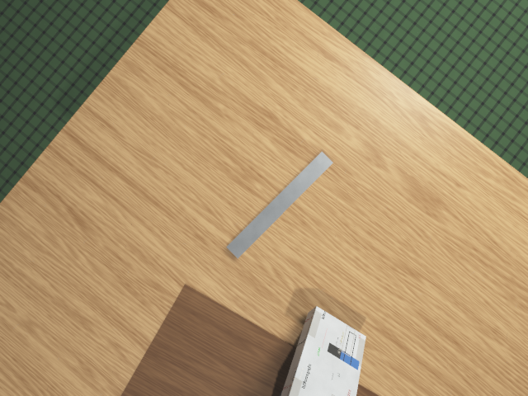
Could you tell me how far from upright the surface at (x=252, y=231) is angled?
about 90°

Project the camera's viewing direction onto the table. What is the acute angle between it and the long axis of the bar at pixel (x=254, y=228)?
about 41°

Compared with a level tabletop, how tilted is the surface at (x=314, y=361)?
about 43°

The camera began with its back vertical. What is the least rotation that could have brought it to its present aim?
about 88°

